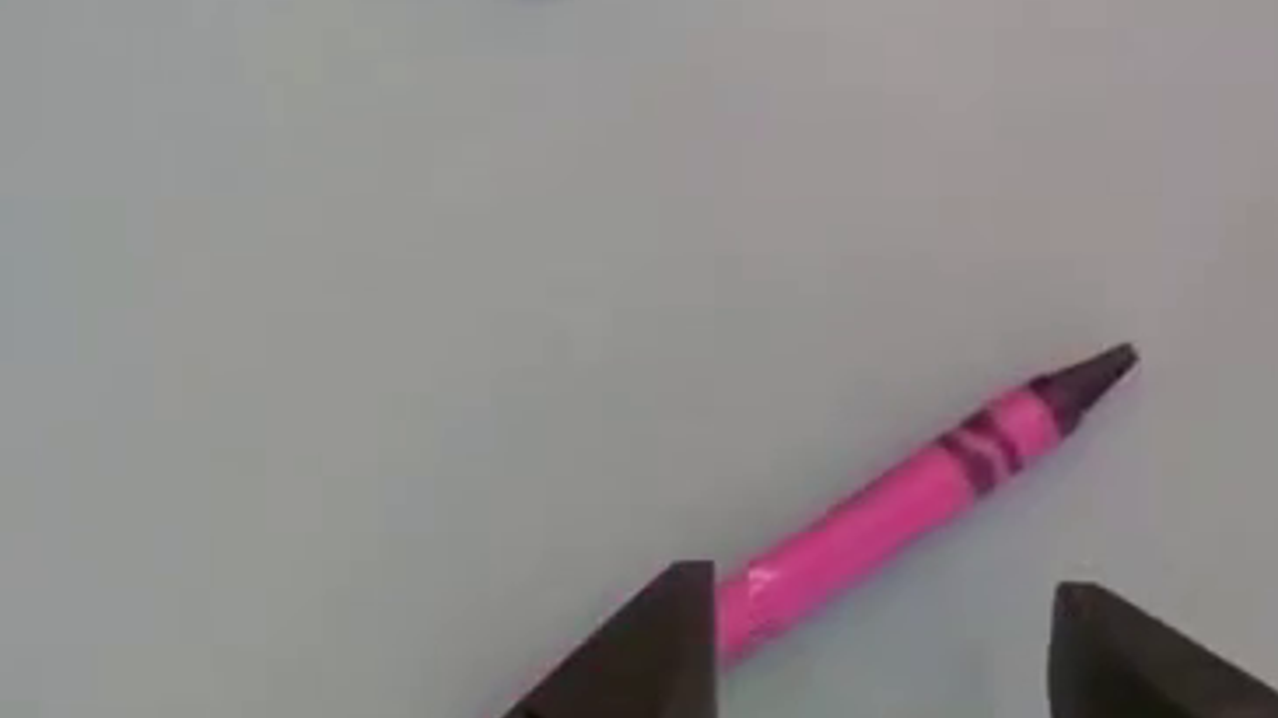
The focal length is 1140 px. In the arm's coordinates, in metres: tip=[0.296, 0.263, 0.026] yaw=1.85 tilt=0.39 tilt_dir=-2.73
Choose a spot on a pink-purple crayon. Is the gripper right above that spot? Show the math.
Pink-purple crayon: at (1006, 436)
Where the gripper would land: (878, 600)
Gap right in the image ≈ 0.014 m
Gap up in the image ≈ 0.019 m
Image right, in the arm's axes = (cos(yaw), sin(yaw)) = (cos(1.85), sin(1.85)) = (-0.276, 0.961)
Image up, in the arm's axes = (-sin(yaw), cos(yaw)) = (-0.961, -0.276)
Move = gap right × image right + gap up × image up = 0.014 × (-0.276, 0.961) + 0.019 × (-0.961, -0.276) = (-0.022, 0.008) m
Target = tip + move = (0.296, 0.263) + (-0.022, 0.008) = (0.274, 0.271) m
Length of the move = √((-0.022)² + 0.008²) = 0.023 m
Lined up (within 0.02 m)? 0.023 ≥ 0.02, so no
